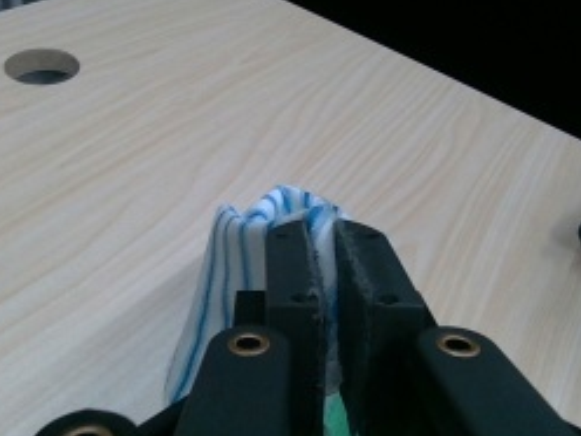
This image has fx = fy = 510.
Need depth of point 90,362 from the camera. Answer: Around 21.1 cm
Estimate depth: point 579,230. Answer: Around 30.4 cm
What's the depth of point 71,284 in this frame? Answer: Around 23.5 cm
